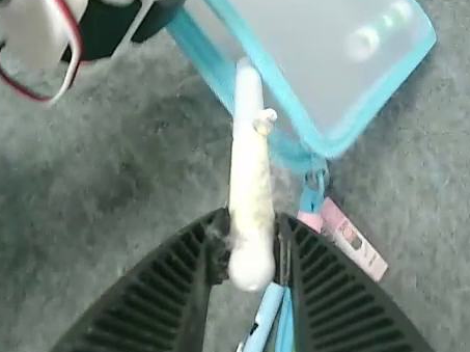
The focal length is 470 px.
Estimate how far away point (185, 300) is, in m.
0.098
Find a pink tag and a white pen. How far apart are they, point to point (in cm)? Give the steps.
Pink tag: at (347, 236), depth ≈ 30.0 cm
White pen: at (250, 205), depth ≈ 13.8 cm
Offset across the image ≈ 6.3 cm
Depth offset = 30.0 − 13.8 = 16.2 cm
Distance = √(offset across the image² + depth offset²) = √(6.3² + 16.2²) = 17.4 cm
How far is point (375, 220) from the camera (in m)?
0.319
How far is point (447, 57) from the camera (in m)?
0.377
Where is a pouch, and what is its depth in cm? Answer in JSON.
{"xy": [306, 18], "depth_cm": 27.3}
